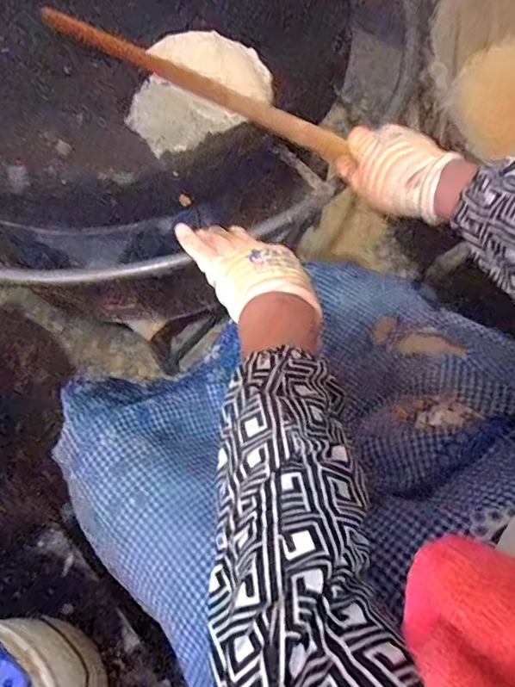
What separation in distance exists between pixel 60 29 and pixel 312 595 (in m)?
0.661

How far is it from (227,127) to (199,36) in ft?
0.347

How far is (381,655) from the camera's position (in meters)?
0.188

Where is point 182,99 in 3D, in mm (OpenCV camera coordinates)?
(-86, -278, 563)

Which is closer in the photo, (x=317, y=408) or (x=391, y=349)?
(x=317, y=408)

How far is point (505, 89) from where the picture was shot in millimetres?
895

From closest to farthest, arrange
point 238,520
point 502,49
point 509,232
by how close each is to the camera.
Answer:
point 238,520 → point 509,232 → point 502,49

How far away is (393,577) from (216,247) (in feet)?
1.007

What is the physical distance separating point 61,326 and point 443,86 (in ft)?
2.657

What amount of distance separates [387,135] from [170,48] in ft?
0.904

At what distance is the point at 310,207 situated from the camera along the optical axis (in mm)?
537

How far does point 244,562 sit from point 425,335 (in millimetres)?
324

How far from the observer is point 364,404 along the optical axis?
467mm

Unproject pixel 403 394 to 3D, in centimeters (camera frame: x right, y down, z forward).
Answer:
(13.7, 4.8, 46.4)

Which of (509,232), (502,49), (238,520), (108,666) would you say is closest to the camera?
(238,520)

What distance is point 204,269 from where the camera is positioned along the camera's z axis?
1.475 ft

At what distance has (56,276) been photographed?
508 millimetres

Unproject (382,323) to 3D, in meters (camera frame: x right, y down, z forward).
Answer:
(0.131, -0.021, 0.516)

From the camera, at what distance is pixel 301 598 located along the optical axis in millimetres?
209

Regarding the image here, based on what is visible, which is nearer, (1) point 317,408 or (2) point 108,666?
(1) point 317,408

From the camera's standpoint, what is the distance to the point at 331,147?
51.7cm

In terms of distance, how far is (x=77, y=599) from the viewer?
28.31 inches

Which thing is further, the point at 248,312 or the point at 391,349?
the point at 391,349
